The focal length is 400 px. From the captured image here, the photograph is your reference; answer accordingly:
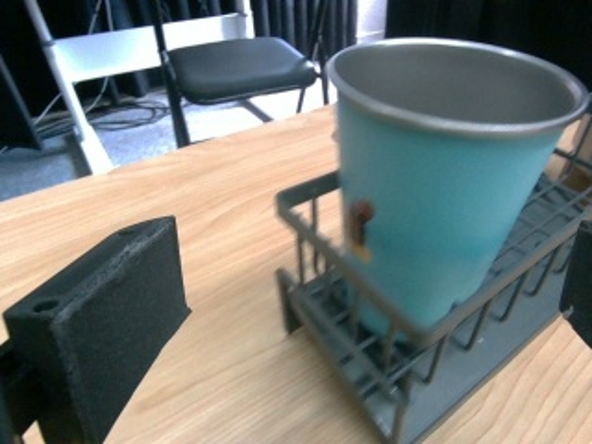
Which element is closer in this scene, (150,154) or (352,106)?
(352,106)

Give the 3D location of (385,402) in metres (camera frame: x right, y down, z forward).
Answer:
(0.043, 0.086, 0.187)

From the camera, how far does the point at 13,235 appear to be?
0.331 m

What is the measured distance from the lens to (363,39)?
2325 mm

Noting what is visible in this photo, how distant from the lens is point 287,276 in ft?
0.662

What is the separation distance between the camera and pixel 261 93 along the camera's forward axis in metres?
1.080

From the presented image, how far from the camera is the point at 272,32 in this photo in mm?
2054

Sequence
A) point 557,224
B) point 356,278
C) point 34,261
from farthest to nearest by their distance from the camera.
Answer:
point 34,261 > point 557,224 > point 356,278

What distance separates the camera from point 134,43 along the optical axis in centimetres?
160.6

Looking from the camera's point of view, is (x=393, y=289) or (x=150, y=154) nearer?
(x=393, y=289)

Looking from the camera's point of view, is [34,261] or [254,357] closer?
[254,357]

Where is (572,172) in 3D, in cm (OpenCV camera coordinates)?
(20.7, -3.7, 28.0)

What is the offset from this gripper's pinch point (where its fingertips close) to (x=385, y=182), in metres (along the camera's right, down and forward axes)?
(0.008, -0.020, 0.014)

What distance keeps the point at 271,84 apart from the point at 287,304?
3.057ft

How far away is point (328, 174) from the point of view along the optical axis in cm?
18.8

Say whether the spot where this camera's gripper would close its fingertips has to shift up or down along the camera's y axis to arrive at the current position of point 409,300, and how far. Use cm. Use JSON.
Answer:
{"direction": "down", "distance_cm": 2.4}

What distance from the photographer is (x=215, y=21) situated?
5.555 feet

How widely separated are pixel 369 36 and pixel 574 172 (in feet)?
7.620

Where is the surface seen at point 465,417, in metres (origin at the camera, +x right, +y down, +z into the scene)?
(0.087, 0.101, 0.198)

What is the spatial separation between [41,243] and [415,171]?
0.309 m

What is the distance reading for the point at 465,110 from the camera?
0.550ft

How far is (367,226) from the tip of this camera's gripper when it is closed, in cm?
3.4

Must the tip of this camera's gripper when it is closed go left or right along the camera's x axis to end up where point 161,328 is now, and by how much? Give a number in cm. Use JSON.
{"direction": "left", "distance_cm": 4.7}

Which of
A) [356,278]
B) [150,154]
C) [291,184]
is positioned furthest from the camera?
[150,154]

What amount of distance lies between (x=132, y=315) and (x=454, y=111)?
0.501 ft

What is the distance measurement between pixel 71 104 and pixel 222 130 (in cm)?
55.7

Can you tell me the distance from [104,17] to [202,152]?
1677 mm
